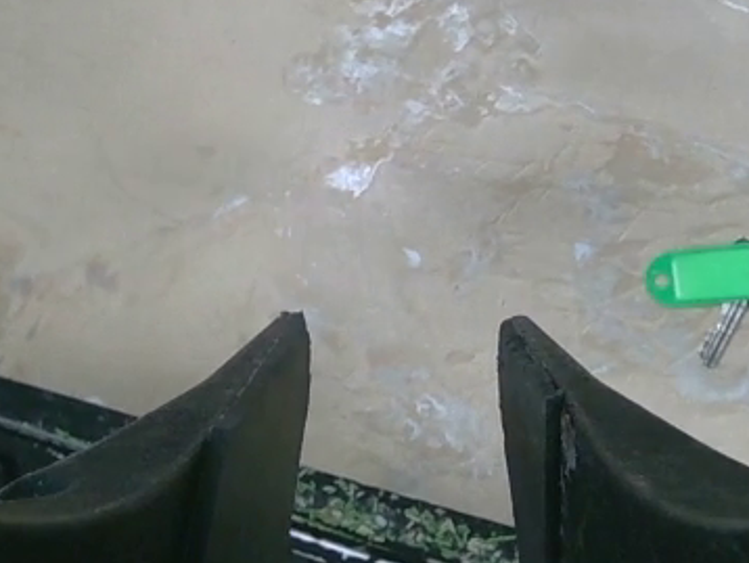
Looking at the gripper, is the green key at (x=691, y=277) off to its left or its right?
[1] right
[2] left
[1] right
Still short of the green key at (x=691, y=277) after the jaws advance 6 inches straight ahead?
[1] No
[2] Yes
[1] No
